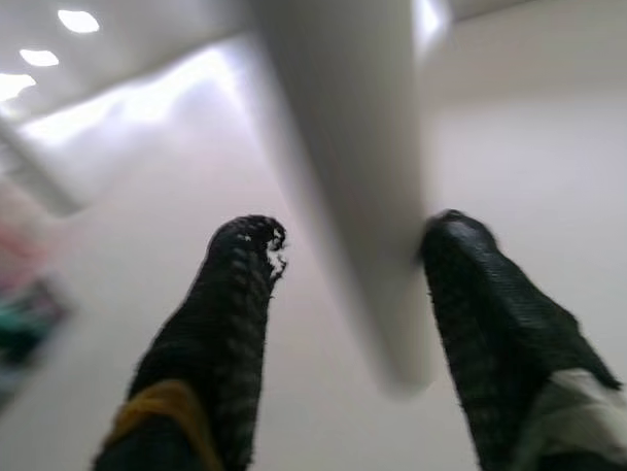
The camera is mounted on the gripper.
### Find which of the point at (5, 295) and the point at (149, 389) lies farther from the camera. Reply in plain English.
That would be the point at (5, 295).

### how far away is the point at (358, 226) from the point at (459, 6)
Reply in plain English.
Just about 94.5 centimeters.

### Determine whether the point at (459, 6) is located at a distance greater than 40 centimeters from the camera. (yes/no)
yes

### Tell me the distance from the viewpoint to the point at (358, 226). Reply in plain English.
I'd say 8.5 centimeters.

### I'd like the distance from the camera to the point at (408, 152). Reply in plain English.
Close to 8.0 centimeters.

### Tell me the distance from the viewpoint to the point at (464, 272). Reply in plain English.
7.5 centimeters.

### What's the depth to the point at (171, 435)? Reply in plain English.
The depth is 6.8 centimeters.

